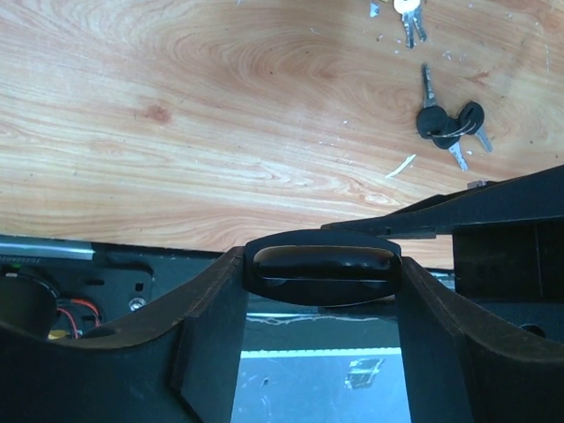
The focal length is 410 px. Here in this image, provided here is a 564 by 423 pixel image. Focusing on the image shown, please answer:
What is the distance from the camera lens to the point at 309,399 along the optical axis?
0.511 meters

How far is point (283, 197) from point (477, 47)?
20.5cm

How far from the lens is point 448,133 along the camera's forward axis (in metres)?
0.337

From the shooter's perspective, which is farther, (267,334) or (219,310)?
(267,334)

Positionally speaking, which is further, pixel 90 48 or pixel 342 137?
pixel 342 137

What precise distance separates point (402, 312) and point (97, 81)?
25.2 centimetres

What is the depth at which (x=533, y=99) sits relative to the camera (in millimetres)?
353

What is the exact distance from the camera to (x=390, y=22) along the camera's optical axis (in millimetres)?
294

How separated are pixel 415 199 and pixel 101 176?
0.900 feet

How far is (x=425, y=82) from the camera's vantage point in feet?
1.059

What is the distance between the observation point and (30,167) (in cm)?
30.2

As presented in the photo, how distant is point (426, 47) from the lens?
30.8 cm

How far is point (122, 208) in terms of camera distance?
331 millimetres

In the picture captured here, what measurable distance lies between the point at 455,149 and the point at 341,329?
23.4cm

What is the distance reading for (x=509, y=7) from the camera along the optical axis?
304mm

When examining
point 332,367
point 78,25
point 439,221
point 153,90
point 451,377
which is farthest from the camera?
point 332,367

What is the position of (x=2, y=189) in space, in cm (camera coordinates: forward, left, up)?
(30.6, 19.7, 1.6)

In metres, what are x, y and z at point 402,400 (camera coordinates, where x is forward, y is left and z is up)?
(0.564, -0.174, -0.272)

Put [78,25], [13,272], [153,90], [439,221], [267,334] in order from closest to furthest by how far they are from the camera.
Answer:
[439,221]
[78,25]
[153,90]
[13,272]
[267,334]

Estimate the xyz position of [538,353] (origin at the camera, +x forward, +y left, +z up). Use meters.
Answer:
(0.059, -0.040, -0.022)

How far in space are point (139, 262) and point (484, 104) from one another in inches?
13.12

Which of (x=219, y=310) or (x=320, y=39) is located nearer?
(x=219, y=310)
